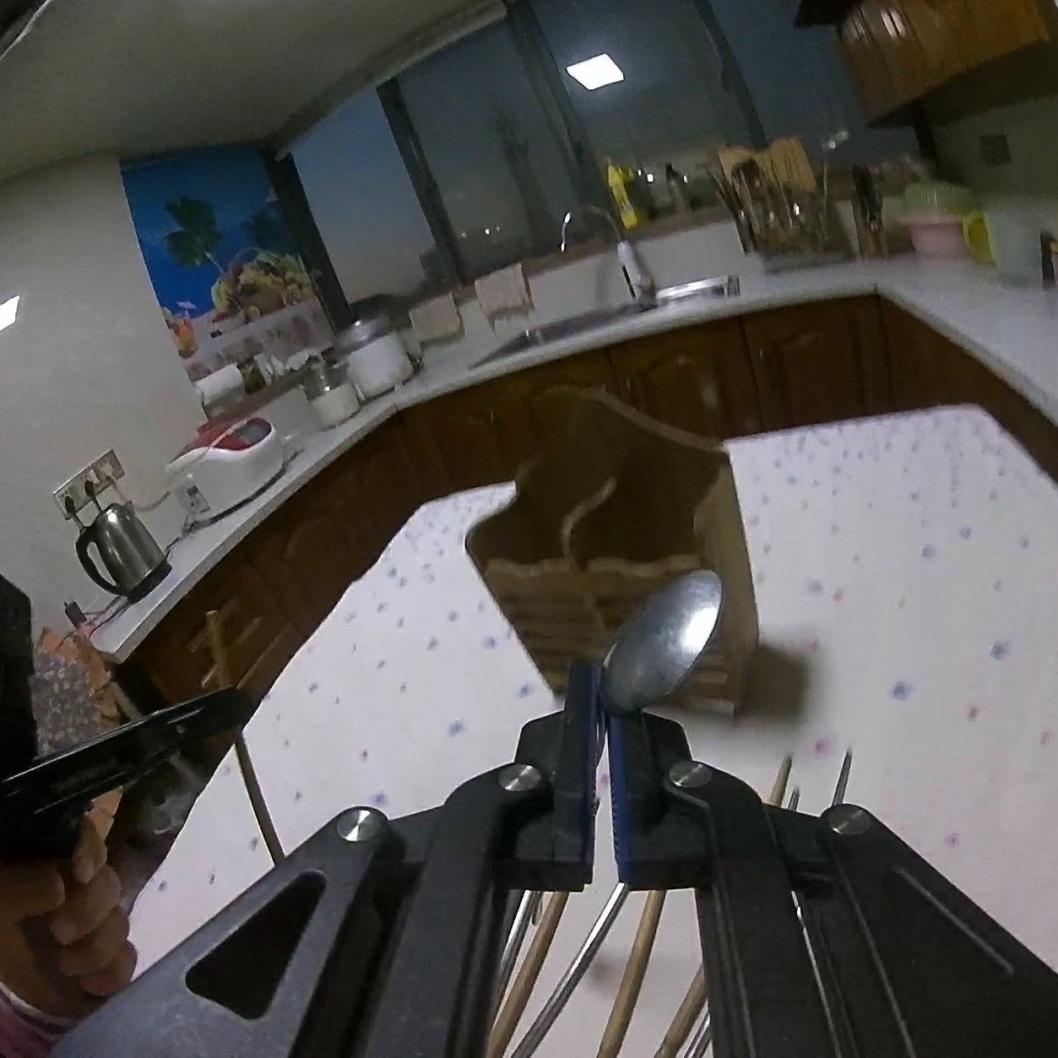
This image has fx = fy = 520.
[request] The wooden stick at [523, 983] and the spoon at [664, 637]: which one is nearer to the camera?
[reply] The spoon.
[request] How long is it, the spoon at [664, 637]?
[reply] ~3.6 cm.
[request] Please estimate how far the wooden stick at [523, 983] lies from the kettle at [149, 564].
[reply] ~121.4 cm.
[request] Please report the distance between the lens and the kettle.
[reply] ~87.1 cm.
